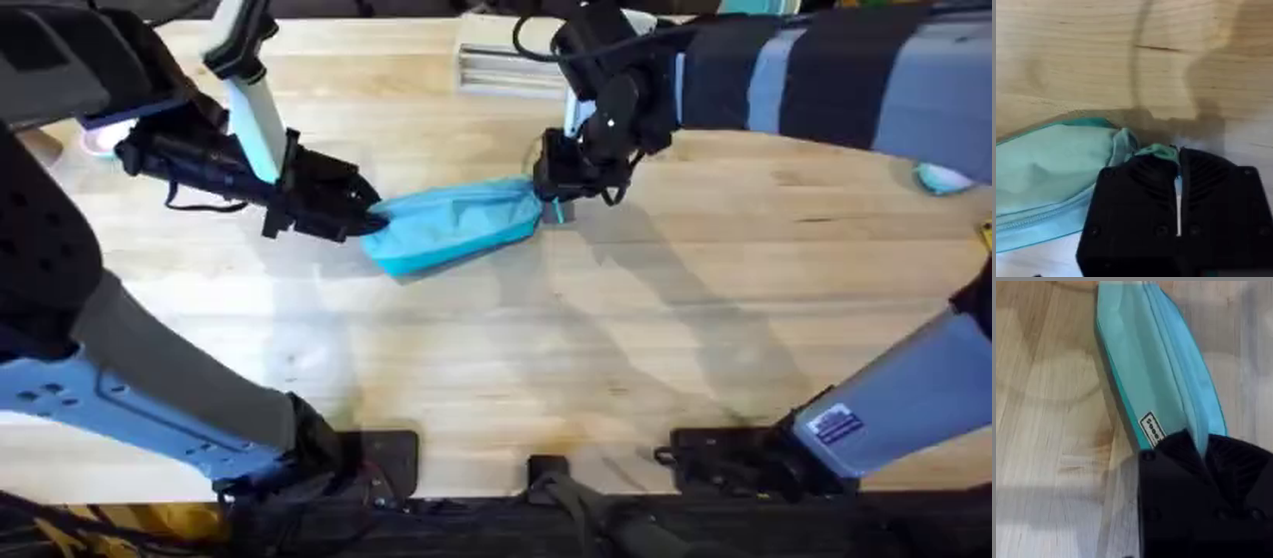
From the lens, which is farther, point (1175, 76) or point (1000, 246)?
point (1000, 246)

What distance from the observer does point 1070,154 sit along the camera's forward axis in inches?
8.37

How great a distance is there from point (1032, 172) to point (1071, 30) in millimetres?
107

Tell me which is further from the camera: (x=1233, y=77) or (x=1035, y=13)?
(x=1035, y=13)

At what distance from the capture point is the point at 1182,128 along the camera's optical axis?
20.7 cm

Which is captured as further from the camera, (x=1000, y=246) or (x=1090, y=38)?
(x=1000, y=246)

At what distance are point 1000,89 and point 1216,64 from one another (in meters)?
0.178

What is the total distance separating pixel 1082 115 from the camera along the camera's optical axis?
0.765 ft

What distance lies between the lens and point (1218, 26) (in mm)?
172

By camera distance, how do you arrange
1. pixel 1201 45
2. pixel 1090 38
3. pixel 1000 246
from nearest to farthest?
pixel 1201 45
pixel 1090 38
pixel 1000 246

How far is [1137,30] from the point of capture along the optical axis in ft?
0.628

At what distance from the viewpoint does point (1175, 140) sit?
0.698 feet

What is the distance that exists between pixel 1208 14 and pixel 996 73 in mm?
175

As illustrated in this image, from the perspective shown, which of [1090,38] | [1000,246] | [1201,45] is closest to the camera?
[1201,45]

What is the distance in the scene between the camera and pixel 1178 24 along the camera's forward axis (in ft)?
0.592

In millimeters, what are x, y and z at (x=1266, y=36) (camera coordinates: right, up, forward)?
(82, 64, 164)

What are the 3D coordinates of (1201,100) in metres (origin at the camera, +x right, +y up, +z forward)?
(0.047, 0.027, 0.194)

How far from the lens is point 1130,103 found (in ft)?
0.703

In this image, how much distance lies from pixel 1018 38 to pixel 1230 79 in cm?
16.0

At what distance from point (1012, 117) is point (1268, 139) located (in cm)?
21.0

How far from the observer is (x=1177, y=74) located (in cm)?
19.3

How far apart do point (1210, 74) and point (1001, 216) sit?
179 millimetres

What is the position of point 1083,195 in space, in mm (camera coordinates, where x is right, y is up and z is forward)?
(-35, -40, 206)
